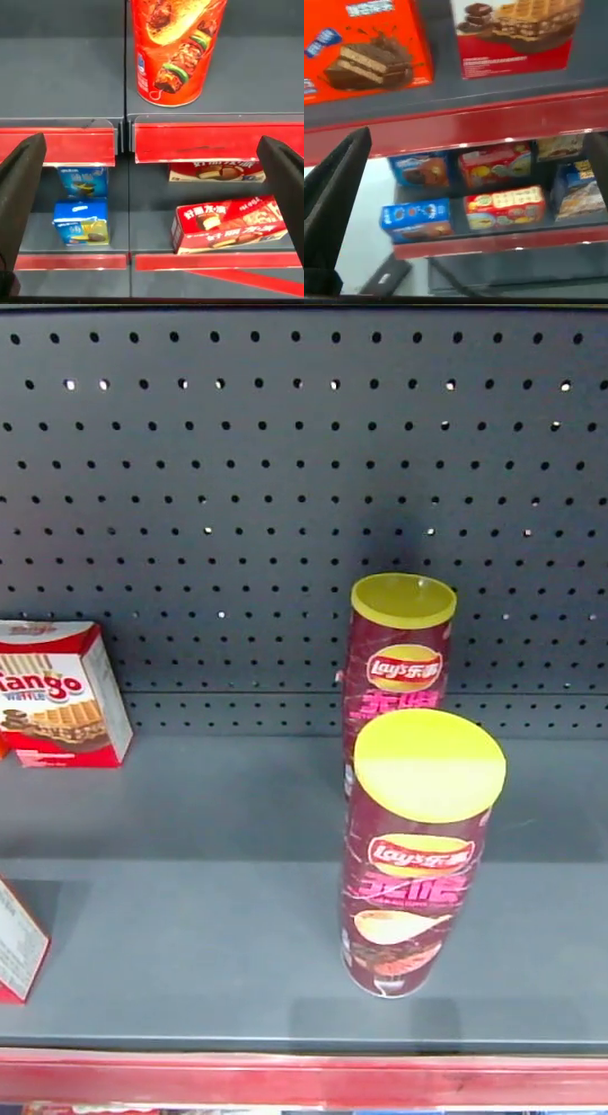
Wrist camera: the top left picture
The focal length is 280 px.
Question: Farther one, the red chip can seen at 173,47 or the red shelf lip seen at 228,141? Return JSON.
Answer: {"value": "red shelf lip"}

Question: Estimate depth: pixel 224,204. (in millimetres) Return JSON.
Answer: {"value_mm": 518}

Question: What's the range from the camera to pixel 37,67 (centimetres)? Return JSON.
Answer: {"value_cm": 31.5}

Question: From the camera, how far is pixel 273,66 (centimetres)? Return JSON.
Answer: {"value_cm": 30.4}

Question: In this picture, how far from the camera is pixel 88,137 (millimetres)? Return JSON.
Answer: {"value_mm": 252}

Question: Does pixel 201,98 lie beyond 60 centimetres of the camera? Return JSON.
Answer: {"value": false}

